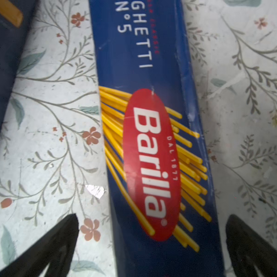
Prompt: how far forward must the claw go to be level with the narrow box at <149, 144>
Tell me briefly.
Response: 1.8 centimeters ahead.

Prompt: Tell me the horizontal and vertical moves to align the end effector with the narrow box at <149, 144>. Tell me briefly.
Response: You'd go 0.0 centimeters left and 4.2 centimeters up.

